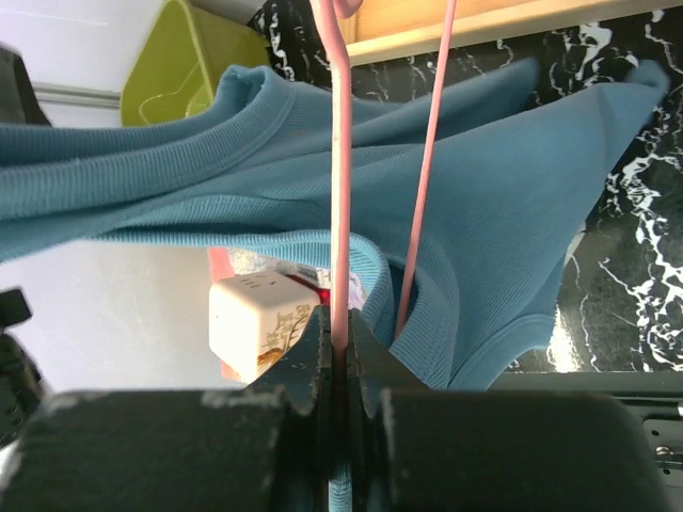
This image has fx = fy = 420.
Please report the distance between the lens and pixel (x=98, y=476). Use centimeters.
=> Approximately 3 centimeters.
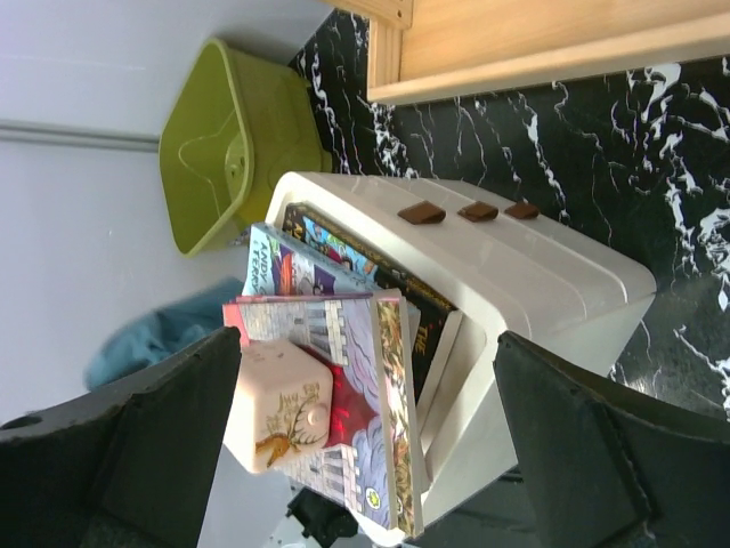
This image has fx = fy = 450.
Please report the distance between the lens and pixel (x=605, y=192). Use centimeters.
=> Approximately 44 centimeters.
